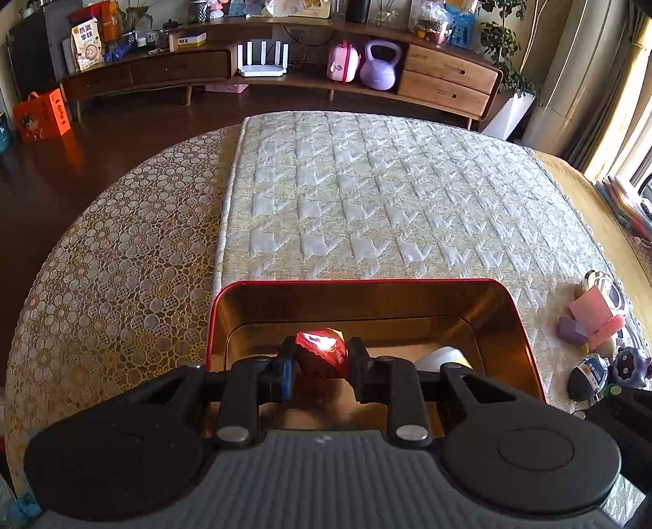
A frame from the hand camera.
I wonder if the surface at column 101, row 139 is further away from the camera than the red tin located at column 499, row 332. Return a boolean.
True
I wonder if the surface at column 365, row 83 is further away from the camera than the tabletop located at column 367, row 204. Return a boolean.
True
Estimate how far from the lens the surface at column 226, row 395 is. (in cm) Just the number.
7.5
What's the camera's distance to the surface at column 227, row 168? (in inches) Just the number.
12.6
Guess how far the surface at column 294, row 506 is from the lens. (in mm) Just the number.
41
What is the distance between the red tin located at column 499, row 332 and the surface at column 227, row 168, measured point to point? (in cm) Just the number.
31.0
